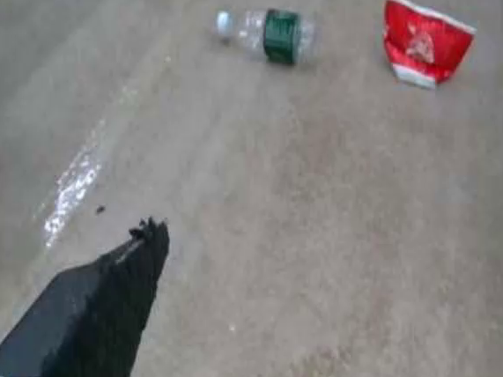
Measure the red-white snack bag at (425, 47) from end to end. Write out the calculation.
True size ≈ 13.8 cm
Endpoints: (385, 31), (460, 62)
Size in pixels = sqrt((460 - 385)^2 + (62 - 31)^2) = 81 px
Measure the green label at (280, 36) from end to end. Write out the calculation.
True size ≈ 5.7 cm
Endpoints: (264, 34), (298, 39)
Size in pixels = sqrt((298 - 264)^2 + (39 - 34)^2) = 34 px
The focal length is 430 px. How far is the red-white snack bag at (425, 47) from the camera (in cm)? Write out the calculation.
Depth = focal length * true size / size in pixels = 430 * 13.8 / 81 = 73.3 cm
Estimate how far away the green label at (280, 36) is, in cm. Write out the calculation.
Depth = focal length * true size / size in pixels = 430 * 5.7 / 34 = 72.1 cm
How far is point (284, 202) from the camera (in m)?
0.596
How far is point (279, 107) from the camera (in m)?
0.701
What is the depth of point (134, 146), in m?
0.621
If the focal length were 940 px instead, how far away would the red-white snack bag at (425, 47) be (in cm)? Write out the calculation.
Depth = focal length * true size / size in pixels = 940 * 13.8 / 81 = 160.1 cm
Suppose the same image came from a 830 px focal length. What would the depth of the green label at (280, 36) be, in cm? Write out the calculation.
Depth = focal length * true size / size in pixels = 830 * 5.7 / 34 = 139.1 cm
